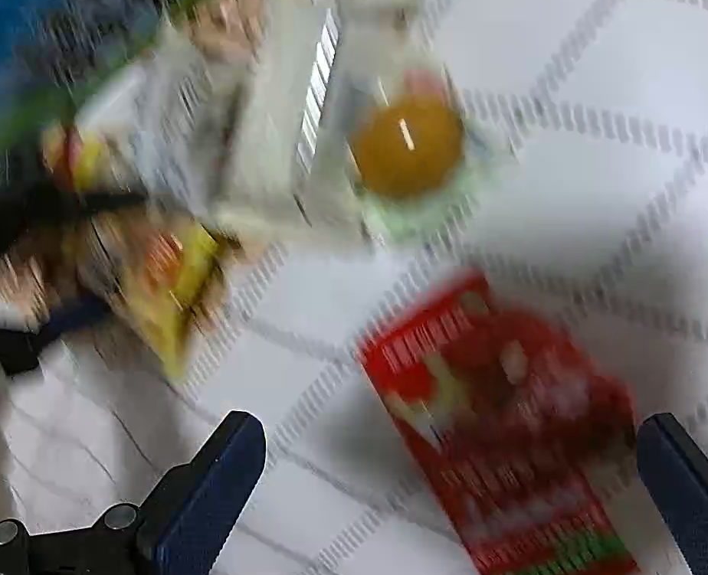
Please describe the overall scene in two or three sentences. A blurred view shows a white surface with a grey pattern of crossing dashed lines, on which a red printed packet lies near the dark gripper fingers. Further up are a pale, shiny wrapper, a round orange-brown item and some yellow and red packaging. Other dark mechanical parts are visible at the left edge.
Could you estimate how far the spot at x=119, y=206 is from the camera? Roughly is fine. about 8 inches
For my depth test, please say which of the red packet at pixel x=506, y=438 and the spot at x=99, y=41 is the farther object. the spot at x=99, y=41
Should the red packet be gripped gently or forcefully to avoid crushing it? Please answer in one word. Gently
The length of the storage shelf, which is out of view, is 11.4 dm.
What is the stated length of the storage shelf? The stated length of the storage shelf is 11.4 dm.
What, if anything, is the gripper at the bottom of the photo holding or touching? The gripper does not appear to be firmly holding anything, although its right finger is very close to the edge of a red packet and may be touching it.
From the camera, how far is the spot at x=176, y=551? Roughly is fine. about 3 inches
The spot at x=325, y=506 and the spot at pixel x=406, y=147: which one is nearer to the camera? the spot at pixel x=406, y=147
